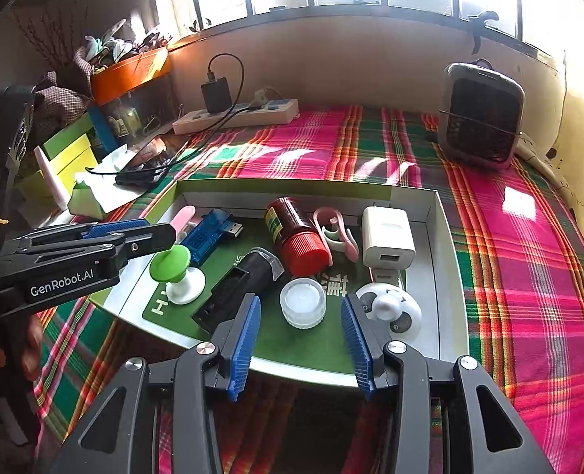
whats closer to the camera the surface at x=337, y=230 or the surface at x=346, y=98 I'd say the surface at x=337, y=230.
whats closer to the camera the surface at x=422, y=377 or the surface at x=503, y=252 I'd say the surface at x=422, y=377.
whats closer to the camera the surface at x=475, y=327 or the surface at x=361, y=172 I'd say the surface at x=475, y=327.
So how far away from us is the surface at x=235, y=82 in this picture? About 484 millimetres from the camera.
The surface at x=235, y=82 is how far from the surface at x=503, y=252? Around 588 millimetres, point to point.
